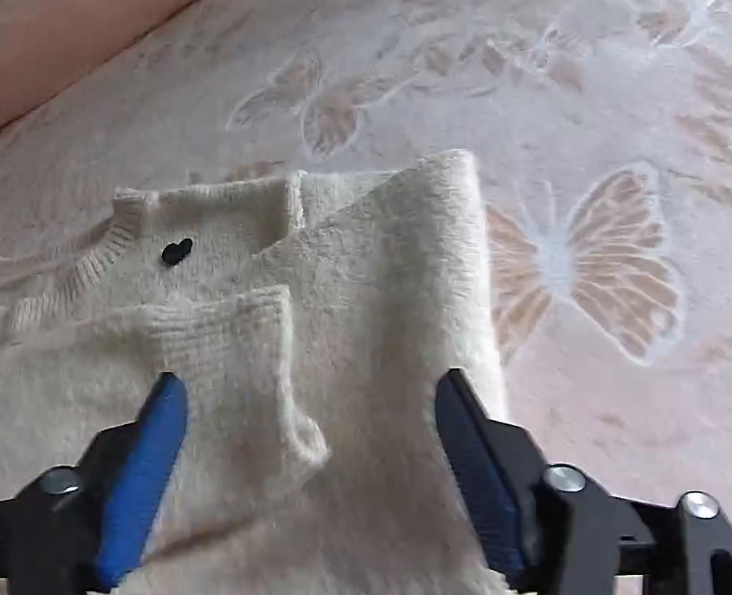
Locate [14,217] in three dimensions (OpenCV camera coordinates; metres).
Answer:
(-0.291, -0.061, 0.331)

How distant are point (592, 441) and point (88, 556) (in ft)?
0.489

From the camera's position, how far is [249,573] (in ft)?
0.434

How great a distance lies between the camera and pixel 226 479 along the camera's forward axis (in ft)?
0.491

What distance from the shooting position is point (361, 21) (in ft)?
1.135

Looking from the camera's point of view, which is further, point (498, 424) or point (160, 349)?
point (160, 349)

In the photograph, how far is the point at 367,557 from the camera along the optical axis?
12.6cm

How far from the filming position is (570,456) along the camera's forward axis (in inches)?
5.89

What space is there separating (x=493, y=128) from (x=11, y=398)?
296 mm

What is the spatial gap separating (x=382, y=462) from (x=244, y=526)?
0.162 ft

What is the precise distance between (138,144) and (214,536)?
296 mm

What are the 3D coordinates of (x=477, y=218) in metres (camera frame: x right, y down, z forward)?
(0.041, -0.028, 0.177)

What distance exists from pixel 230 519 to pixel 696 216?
0.720 feet

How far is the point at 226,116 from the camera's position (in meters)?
0.313

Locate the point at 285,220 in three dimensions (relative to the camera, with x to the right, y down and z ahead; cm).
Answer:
(-3.7, -3.5, 22.0)

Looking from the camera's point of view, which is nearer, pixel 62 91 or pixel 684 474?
pixel 684 474

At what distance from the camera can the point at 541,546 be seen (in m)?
0.072

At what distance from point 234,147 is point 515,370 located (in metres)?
0.217

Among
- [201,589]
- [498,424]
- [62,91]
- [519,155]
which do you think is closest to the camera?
[498,424]

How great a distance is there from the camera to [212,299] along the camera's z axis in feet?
0.685

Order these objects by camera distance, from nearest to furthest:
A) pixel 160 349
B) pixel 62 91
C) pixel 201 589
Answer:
pixel 201 589 → pixel 160 349 → pixel 62 91

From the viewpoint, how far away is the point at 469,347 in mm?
146

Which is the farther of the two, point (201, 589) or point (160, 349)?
point (160, 349)
